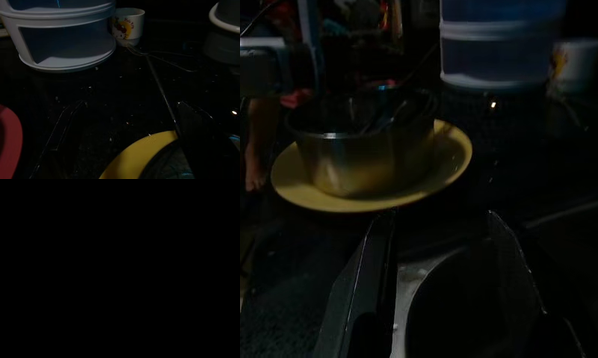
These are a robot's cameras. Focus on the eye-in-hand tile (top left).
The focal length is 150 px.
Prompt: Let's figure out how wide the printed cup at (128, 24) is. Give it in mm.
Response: 79 millimetres

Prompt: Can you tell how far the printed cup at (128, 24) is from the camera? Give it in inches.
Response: 14.1 inches

